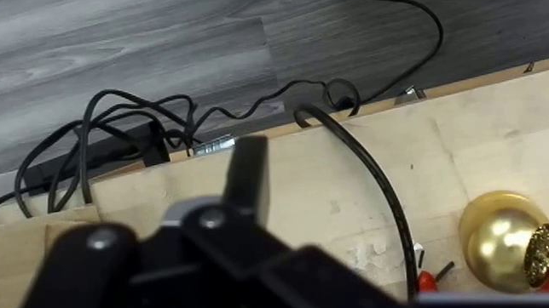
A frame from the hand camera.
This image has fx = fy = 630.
Is the distance from the camera to the spot at (x=44, y=130) smaller than the distance from the camera to the spot at (x=456, y=289)? Return a boolean.
Answer:
false
Figure out whether the spot at (x=160, y=201) or the spot at (x=347, y=101) is nearer the camera. Answer in a sentence.
Answer:
I'd say the spot at (x=160, y=201).
What's the depth to the spot at (x=37, y=57)? Tell me briefly.
Answer:
About 1.60 m from the camera.
